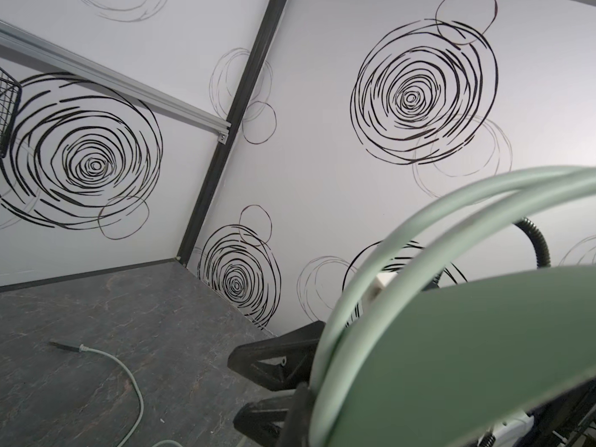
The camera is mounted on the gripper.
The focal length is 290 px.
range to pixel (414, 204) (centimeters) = 66.7
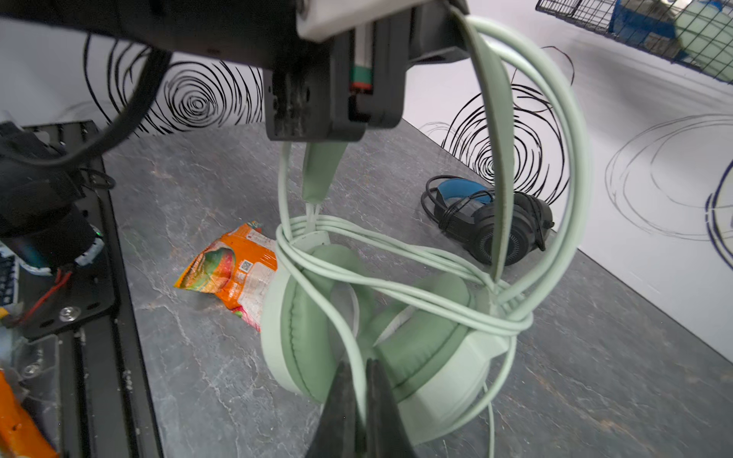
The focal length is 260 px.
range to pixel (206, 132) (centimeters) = 54.2
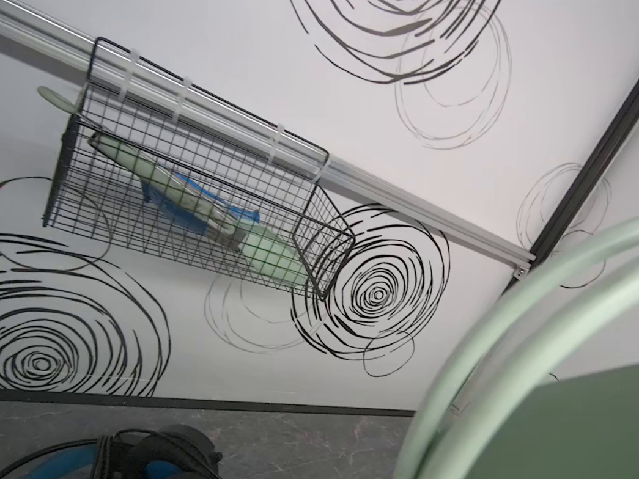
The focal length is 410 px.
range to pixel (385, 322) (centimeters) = 79.7
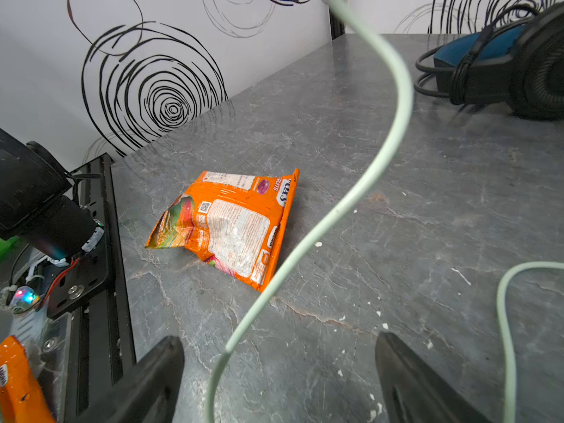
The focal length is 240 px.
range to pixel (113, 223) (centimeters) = 35.4
